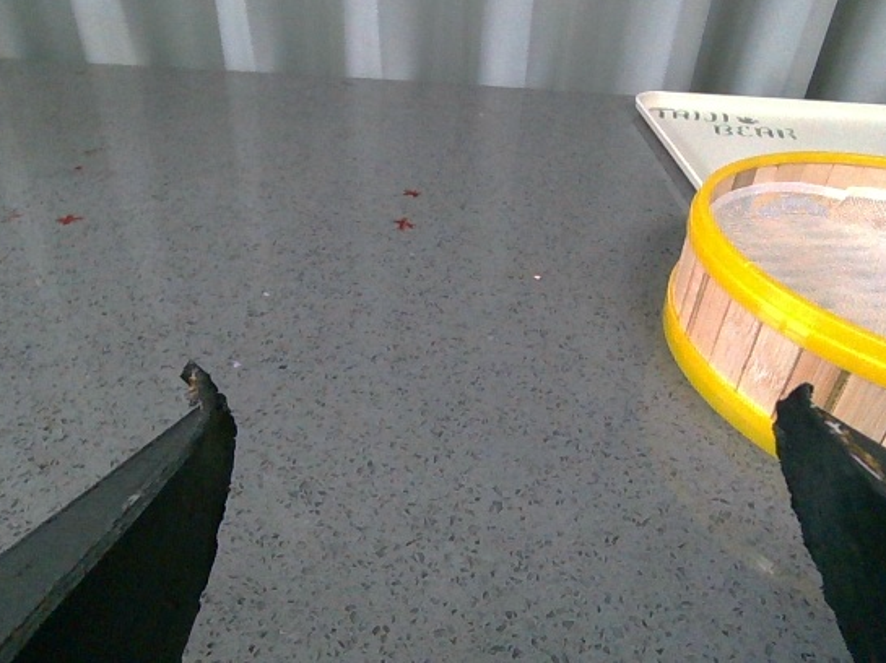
Prompt: what sideways move puts the gripper in line with the steamer basket @ [747, 337] in metres?
Response: Right: 0.114 m.

Prompt: Robot self-check: advance 0.06 m in gripper direction; still short of the steamer basket @ [747, 337]?
Response: Yes.

